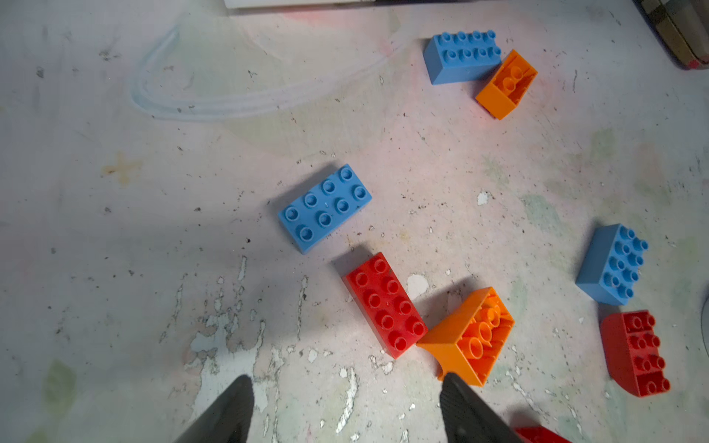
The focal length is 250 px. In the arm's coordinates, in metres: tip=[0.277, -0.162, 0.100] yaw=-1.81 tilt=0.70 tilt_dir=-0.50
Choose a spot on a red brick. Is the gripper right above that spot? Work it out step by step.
Red brick: at (386, 305)
Spot straight below the gripper: (321, 337)
Offset right in the image ≈ 0.043 m
Offset up in the image ≈ 0.021 m
Image right, in the arm's axes = (cos(yaw), sin(yaw)) = (cos(-1.81), sin(-1.81)) = (-0.237, -0.972)
Image up, in the arm's axes = (-sin(yaw), cos(yaw)) = (0.972, -0.237)
Move = offset right × image right + offset up × image up = 0.043 × (-0.237, -0.972) + 0.021 × (0.972, -0.237) = (0.010, -0.047) m
Target = tip + move = (0.277, -0.162) + (0.010, -0.047) = (0.287, -0.209) m
Length of the move = √(0.010² + (-0.047)²) = 0.048 m
Lined up (within 0.02 m)? 0.048 ≥ 0.02, so no
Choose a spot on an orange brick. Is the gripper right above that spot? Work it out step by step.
Orange brick: at (470, 337)
Spot straight below the gripper: (321, 337)
Offset right in the image ≈ 0.100 m
Offset up in the image ≈ 0.001 m
Image right, in the arm's axes = (cos(yaw), sin(yaw)) = (cos(-1.81), sin(-1.81)) = (-0.237, -0.972)
Image up, in the arm's axes = (-sin(yaw), cos(yaw)) = (0.972, -0.237)
Move = offset right × image right + offset up × image up = 0.100 × (-0.237, -0.972) + 0.001 × (0.972, -0.237) = (-0.023, -0.097) m
Target = tip + move = (0.277, -0.162) + (-0.023, -0.097) = (0.254, -0.259) m
Length of the move = √((-0.023)² + (-0.097)²) = 0.100 m
Lined up (within 0.02 m)? 0.100 ≥ 0.02, so no
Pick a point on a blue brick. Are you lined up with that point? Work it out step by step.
Blue brick: at (324, 209)
Spot straight below the gripper: (321, 337)
Offset right in the image ≈ -0.002 m
Offset up in the image ≈ 0.083 m
Image right, in the arm's axes = (cos(yaw), sin(yaw)) = (cos(-1.81), sin(-1.81)) = (-0.237, -0.972)
Image up, in the arm's axes = (-sin(yaw), cos(yaw)) = (0.972, -0.237)
Move = offset right × image right + offset up × image up = -0.002 × (-0.237, -0.972) + 0.083 × (0.972, -0.237) = (0.081, -0.018) m
Target = tip + move = (0.277, -0.162) + (0.081, -0.018) = (0.358, -0.180) m
Length of the move = √(0.081² + (-0.018)²) = 0.083 m
Lined up (within 0.02 m)? 0.083 ≥ 0.02, so no
